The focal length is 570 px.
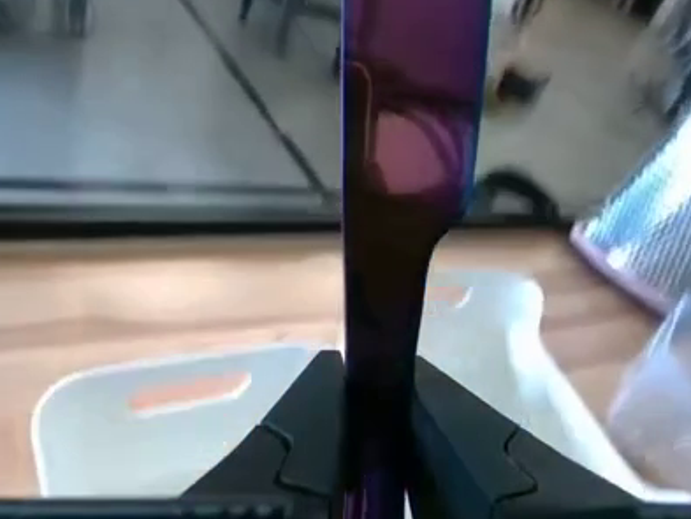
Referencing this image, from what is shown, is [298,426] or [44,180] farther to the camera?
[44,180]

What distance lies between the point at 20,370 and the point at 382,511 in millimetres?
283

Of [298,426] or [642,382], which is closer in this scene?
[298,426]

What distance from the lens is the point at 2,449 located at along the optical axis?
263mm

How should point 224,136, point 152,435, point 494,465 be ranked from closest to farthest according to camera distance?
point 494,465, point 152,435, point 224,136

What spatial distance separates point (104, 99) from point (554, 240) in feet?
7.277

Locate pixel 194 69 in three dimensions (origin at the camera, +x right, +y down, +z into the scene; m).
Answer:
(-0.765, -0.954, 2.865)

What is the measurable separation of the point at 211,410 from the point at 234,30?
3.453 m

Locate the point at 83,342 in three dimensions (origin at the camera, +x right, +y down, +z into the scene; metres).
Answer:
(-0.157, 0.050, 0.330)

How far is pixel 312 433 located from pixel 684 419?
20.22 inches

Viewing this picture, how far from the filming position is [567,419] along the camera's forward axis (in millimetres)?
354

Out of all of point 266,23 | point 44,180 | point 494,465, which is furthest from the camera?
point 266,23

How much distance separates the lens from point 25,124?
2.051 metres

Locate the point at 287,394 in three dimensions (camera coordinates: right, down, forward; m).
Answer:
(-0.009, 0.020, 0.084)

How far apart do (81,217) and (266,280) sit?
0.142 m

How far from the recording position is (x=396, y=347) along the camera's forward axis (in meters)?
0.083

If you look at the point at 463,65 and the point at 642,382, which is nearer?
the point at 463,65

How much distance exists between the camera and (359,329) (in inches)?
3.24

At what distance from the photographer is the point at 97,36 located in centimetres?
277.6

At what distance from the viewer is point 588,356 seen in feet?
1.665

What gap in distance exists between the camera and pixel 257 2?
10.715 ft

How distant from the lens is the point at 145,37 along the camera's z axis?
2926 mm

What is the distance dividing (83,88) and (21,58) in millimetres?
308
